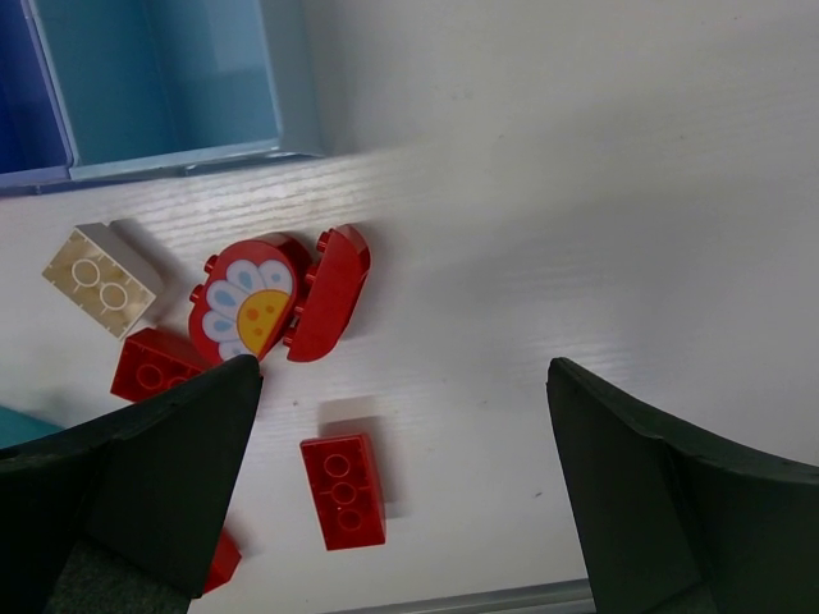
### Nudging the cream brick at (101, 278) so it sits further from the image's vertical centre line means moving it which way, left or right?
left

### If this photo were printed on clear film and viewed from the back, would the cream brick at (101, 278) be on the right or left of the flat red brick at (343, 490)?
right

